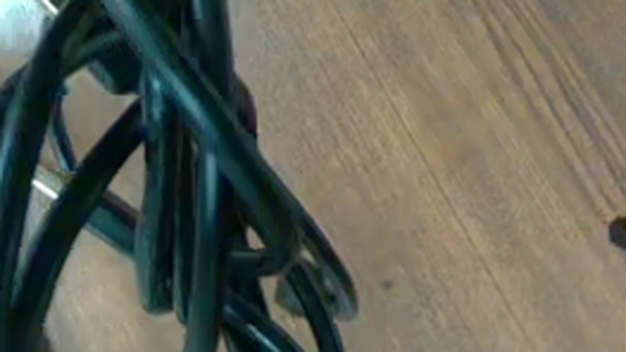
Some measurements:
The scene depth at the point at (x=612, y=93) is forty-six centimetres.
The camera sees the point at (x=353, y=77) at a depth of forty-eight centimetres.
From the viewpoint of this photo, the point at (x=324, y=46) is forty-eight centimetres away.
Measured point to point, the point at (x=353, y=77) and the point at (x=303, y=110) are four centimetres apart.
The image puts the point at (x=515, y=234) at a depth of forty-five centimetres.
